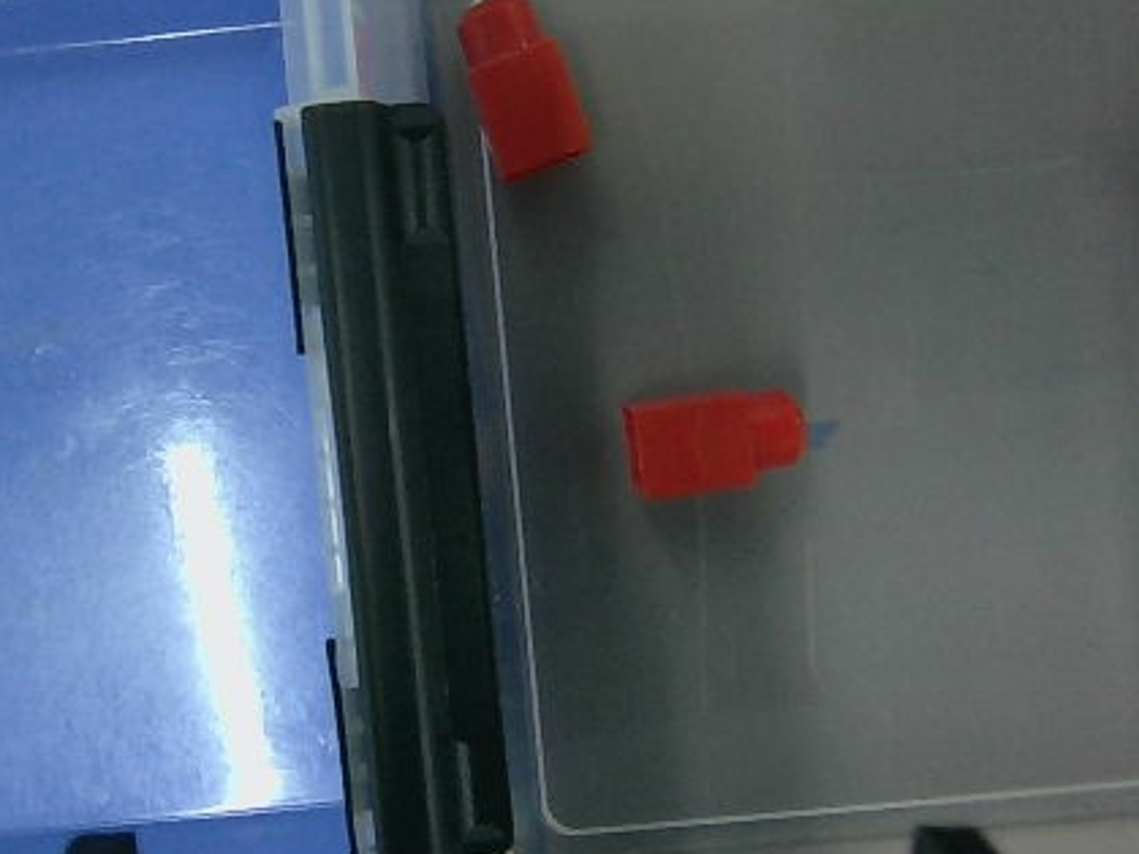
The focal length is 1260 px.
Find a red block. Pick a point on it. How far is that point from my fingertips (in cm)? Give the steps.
Where the fingertips would meet: at (530, 843), depth ~ 16.0 cm
Red block: at (520, 80), depth ~ 41.0 cm
Ahead = object depth - fingertip depth = 41.0 - 16.0 = 25.0 cm
Right of the fingertips ~ 1.5 cm
Down from the fingertips ~ -15.8 cm
Total distance = sqrt(ahead**2 + right**2 + down**2) = sqrt(25.0**2 + 1.5**2 + (-15.8)**2) = 29.6 cm
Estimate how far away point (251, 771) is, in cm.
46.7
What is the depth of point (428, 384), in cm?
28.6
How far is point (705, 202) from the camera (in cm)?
44.4
